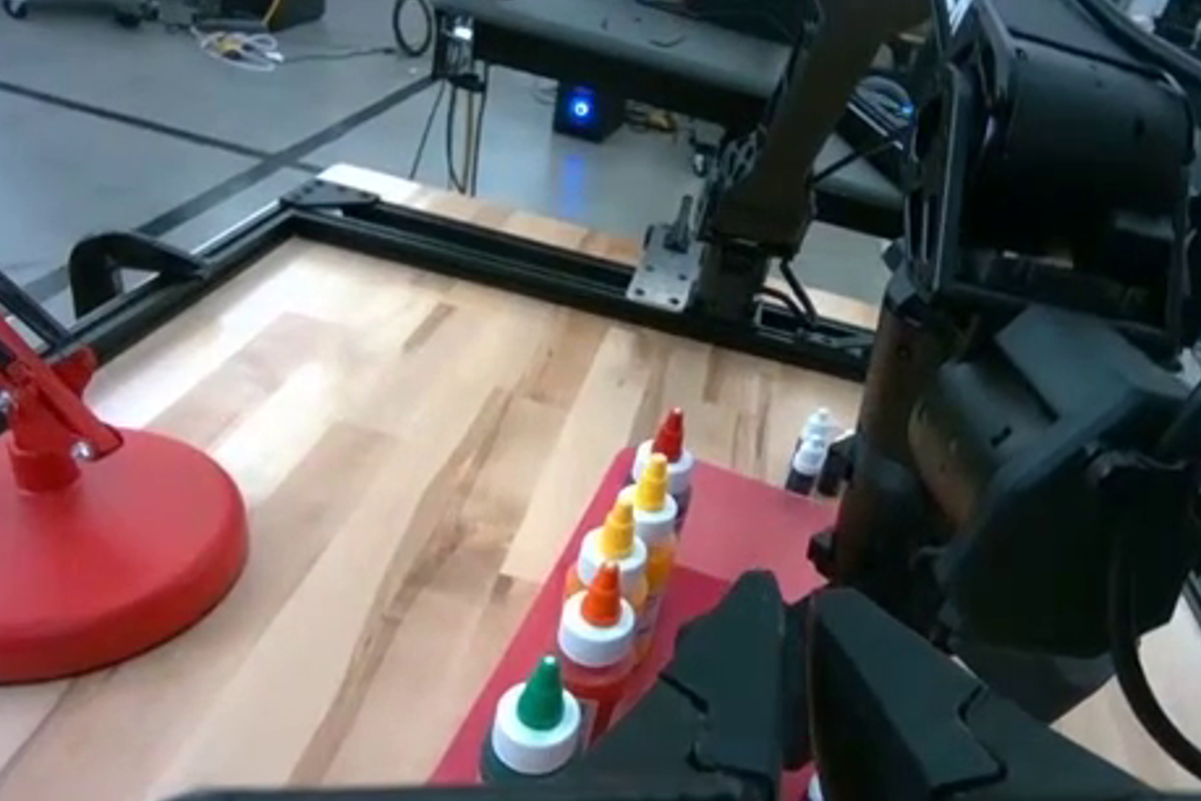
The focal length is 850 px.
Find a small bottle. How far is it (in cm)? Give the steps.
Location: (529, 747)
Edge pixels: (495, 719), (579, 719)
Apparent size = 579 - 495 = 84 px
Actual size: about 2.6 cm
Depth = focal length * actual size / apparent size = 850 * 2.6 / 84 = 26.3 cm
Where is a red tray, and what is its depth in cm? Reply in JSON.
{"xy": [723, 548], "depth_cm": 50.8}
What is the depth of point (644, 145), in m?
3.837
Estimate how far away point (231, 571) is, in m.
0.397
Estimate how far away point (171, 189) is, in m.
2.625
